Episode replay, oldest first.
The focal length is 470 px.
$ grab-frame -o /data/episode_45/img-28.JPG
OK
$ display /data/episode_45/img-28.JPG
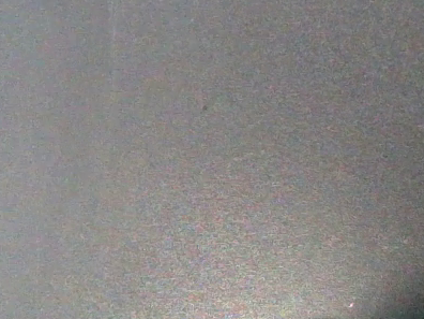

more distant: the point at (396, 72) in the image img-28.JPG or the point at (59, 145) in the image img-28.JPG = The point at (59, 145) in the image img-28.JPG.
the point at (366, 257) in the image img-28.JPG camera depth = 10 centimeters.
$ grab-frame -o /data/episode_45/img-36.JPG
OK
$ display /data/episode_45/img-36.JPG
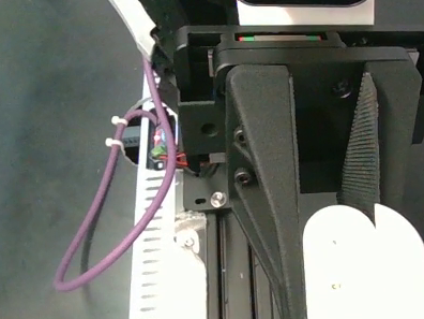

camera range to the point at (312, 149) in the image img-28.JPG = 11 centimeters.
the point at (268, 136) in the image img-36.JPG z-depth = 15 centimeters.
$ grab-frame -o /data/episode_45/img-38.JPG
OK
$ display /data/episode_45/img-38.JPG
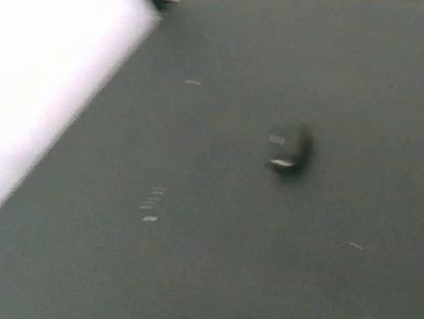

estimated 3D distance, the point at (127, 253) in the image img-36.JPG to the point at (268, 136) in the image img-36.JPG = 34 centimeters.
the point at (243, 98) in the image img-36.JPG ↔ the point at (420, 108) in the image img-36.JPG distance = 8 centimeters.
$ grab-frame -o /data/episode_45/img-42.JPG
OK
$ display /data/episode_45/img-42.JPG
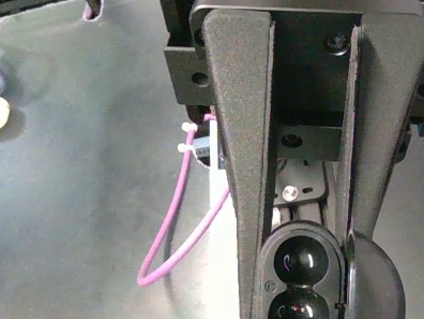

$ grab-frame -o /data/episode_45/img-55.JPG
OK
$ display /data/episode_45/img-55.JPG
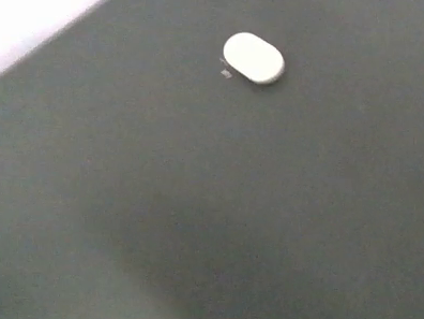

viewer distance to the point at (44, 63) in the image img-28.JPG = 16 centimeters.
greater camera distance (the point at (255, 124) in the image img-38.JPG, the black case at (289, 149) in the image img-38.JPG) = The point at (255, 124) in the image img-38.JPG.
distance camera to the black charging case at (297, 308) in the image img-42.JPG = 13 centimeters.
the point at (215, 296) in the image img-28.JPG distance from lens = 13 centimeters.
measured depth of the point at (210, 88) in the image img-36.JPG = 18 centimeters.
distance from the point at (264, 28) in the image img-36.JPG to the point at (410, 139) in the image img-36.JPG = 6 centimeters.
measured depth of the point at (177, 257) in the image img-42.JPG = 46 centimeters.
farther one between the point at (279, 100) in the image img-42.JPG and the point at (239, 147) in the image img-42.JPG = The point at (279, 100) in the image img-42.JPG.
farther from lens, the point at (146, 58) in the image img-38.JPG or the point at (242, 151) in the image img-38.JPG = The point at (146, 58) in the image img-38.JPG.
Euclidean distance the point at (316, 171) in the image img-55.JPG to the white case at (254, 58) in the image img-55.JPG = 15 centimeters.
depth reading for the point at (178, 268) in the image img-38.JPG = 47 centimeters.
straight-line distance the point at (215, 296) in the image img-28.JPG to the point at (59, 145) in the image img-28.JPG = 7 centimeters.
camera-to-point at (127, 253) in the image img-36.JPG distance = 46 centimeters.
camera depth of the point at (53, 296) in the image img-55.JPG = 39 centimeters.
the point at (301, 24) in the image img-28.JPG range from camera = 11 centimeters.
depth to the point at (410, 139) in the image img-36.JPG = 15 centimeters.
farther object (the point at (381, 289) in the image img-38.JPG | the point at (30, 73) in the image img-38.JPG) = The point at (30, 73) in the image img-38.JPG.
